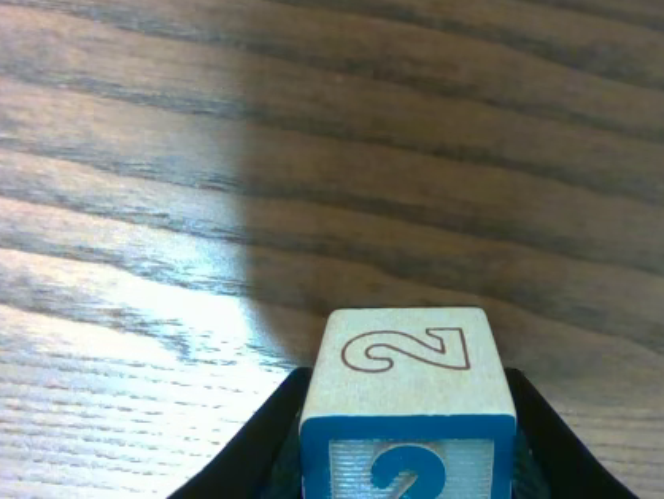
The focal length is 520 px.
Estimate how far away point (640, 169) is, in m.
0.090
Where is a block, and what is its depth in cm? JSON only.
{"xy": [407, 418], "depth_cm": 7.1}
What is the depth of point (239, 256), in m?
0.094
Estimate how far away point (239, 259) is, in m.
0.094
